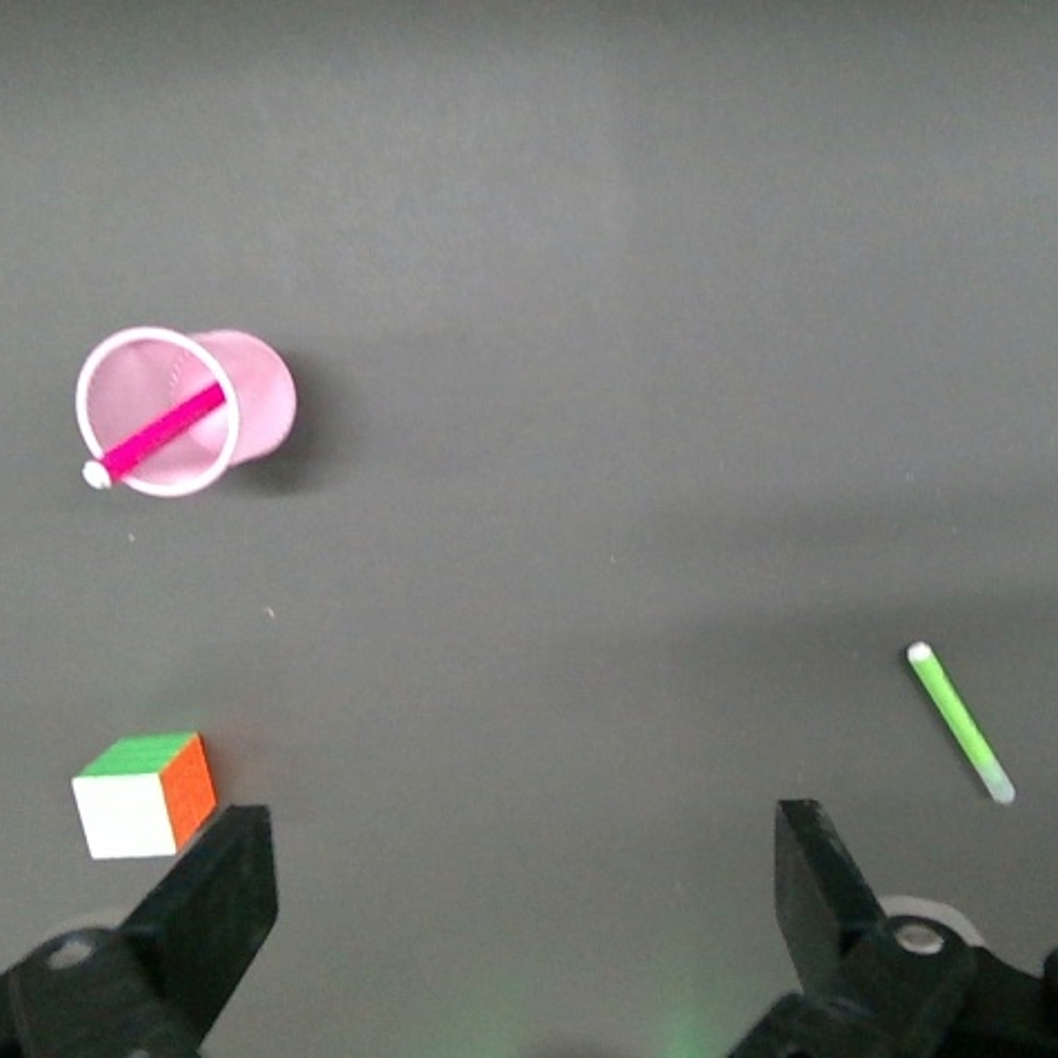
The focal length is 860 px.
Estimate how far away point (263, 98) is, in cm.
51.0
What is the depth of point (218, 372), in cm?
45.6
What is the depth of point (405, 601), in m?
0.588
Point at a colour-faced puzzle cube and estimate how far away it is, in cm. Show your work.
Position in the image: (147, 792)
Edge pixels: (133, 739), (159, 856)
Size in pixels = √((159 − 133)² + (856 − 739)²) = 120 px
Real size ≈ 8.5 cm
Distance = focal length × real size / size in pixels = 860 × 8.5 / 120 = 60.9 cm
